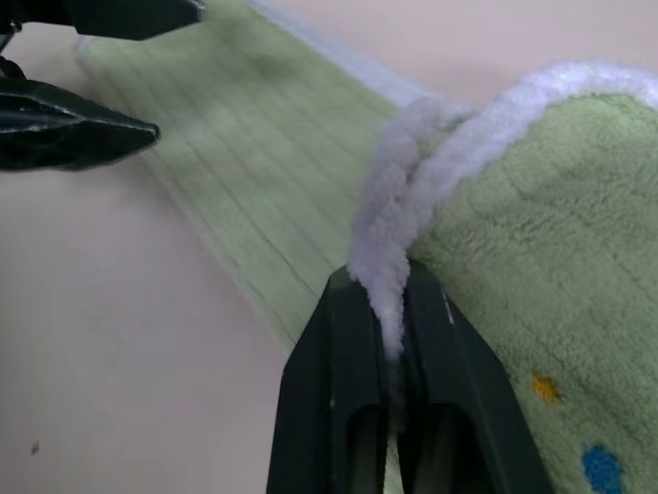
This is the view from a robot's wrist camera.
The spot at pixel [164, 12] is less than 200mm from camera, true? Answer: yes
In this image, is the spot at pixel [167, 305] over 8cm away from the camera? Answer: yes
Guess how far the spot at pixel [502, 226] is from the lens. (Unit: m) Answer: About 0.09m.
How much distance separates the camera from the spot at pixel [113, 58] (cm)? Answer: Close to 24cm.
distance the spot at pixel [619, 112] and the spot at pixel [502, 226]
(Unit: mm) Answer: That's roughly 41mm.
